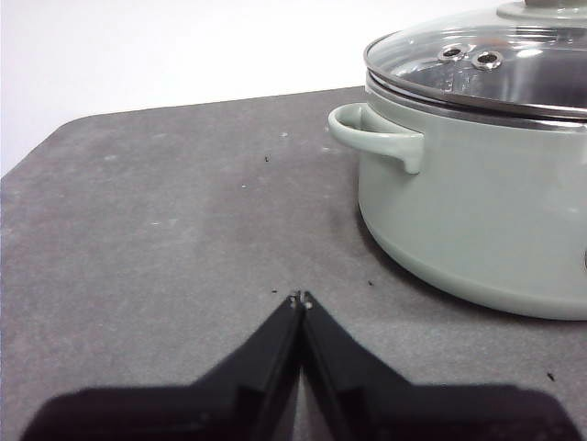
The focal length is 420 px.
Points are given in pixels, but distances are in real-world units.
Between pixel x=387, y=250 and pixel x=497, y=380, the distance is 111 mm.
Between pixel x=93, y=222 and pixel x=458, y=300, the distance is 348 mm.
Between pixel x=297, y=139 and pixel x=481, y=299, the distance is 367 mm.
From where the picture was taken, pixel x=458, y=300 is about 286 mm away.
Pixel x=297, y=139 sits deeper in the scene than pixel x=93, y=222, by 149 mm.
